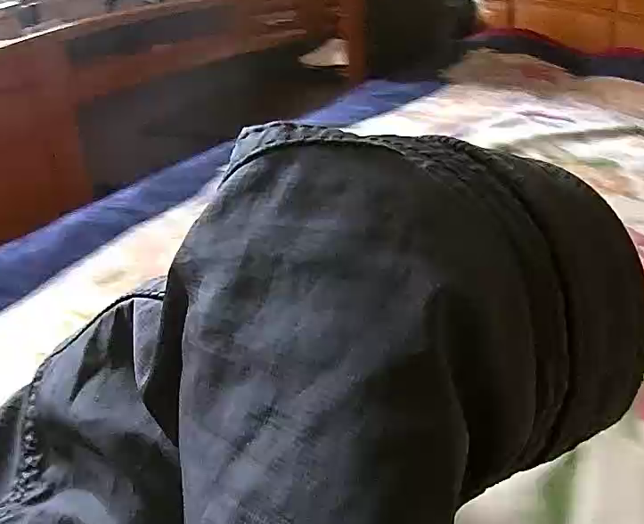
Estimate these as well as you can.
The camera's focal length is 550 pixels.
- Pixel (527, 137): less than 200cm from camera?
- Yes.
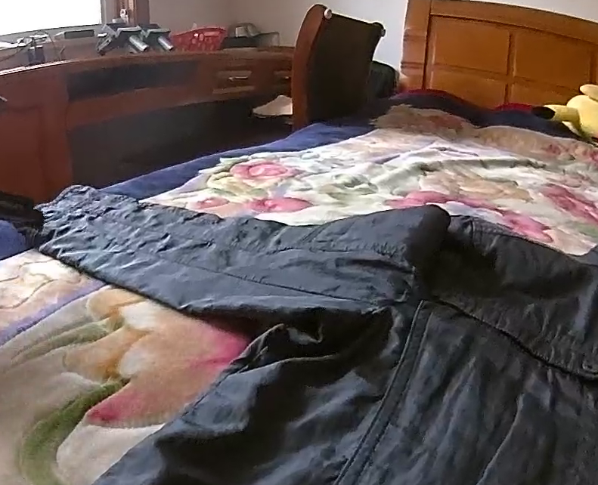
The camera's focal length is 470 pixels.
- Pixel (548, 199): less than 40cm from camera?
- No.
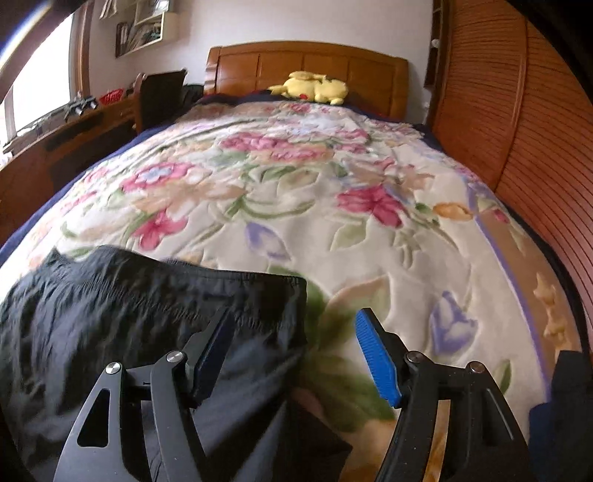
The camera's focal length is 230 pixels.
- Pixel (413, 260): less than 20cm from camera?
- No.
